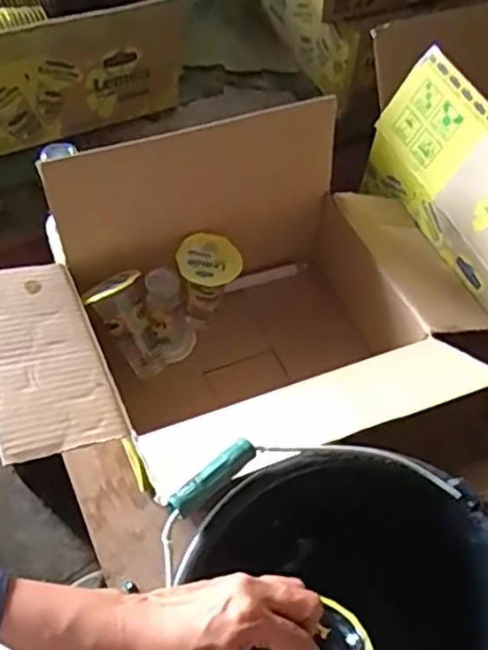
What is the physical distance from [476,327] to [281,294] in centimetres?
24.6

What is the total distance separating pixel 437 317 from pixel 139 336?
334 millimetres

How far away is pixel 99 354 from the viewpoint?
2.230ft

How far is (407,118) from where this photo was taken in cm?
86.0

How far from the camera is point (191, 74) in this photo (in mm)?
1051

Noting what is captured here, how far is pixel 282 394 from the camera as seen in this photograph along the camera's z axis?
674 mm

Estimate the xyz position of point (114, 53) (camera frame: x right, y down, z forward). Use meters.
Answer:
(-0.174, -0.363, 0.913)

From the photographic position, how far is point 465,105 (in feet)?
2.607

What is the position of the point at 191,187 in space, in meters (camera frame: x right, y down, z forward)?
(-0.059, -0.154, 0.759)

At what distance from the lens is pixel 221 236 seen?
2.564 ft

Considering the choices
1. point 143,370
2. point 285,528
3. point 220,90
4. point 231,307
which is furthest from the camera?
point 220,90

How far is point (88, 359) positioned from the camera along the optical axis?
2.197 feet

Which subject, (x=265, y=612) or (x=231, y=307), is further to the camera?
(x=231, y=307)

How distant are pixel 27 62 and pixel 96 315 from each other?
354mm

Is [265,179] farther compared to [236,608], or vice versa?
[265,179]

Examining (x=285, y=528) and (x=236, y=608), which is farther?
(x=285, y=528)

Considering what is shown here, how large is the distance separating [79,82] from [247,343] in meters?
0.419

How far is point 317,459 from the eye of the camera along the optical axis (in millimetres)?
525

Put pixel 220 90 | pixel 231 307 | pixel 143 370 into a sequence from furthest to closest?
pixel 220 90 → pixel 231 307 → pixel 143 370

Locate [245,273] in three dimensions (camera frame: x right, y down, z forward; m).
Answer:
(0.002, -0.067, 0.883)

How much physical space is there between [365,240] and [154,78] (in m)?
0.416

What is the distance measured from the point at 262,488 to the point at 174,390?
31.2 cm

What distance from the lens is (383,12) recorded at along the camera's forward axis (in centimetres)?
98.1
